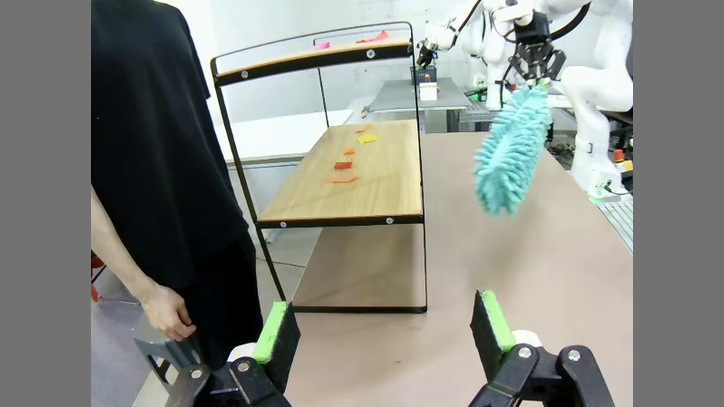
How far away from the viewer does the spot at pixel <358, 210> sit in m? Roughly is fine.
0.38m
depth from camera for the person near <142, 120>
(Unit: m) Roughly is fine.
0.45m
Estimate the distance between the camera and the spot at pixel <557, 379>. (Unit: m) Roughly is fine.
0.08m
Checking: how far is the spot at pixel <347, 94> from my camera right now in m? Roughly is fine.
3.38m
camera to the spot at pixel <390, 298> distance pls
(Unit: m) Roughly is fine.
0.47m
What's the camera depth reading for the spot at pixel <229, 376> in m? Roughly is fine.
0.09m
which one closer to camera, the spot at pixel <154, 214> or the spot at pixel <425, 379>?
the spot at pixel <425, 379>
